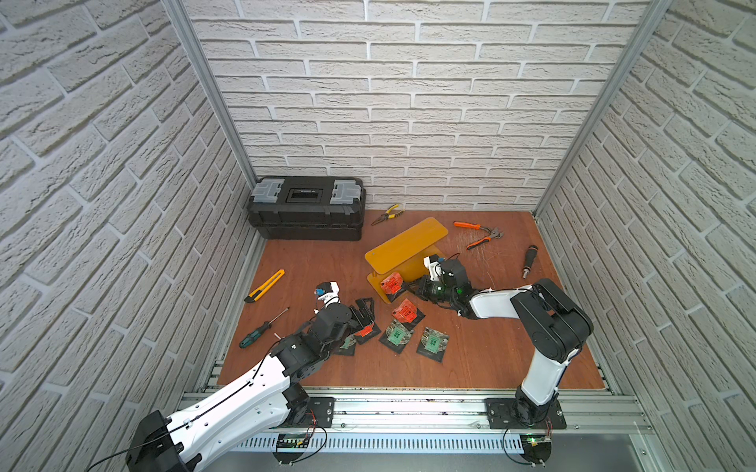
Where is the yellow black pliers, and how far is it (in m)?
(380, 219), 1.198 m
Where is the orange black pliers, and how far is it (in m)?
(494, 233), 1.145 m
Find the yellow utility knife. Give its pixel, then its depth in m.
(265, 285), 0.985 m
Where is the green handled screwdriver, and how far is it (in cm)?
(252, 337), 86.2 cm
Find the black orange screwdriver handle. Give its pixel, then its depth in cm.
(532, 251), 108.0 cm
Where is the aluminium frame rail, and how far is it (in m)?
(355, 414), 0.768 m
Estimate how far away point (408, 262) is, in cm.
90.8
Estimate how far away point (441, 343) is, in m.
0.87
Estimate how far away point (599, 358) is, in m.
0.91
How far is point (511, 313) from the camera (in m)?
0.59
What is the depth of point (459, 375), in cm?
82.3
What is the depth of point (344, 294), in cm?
97.8
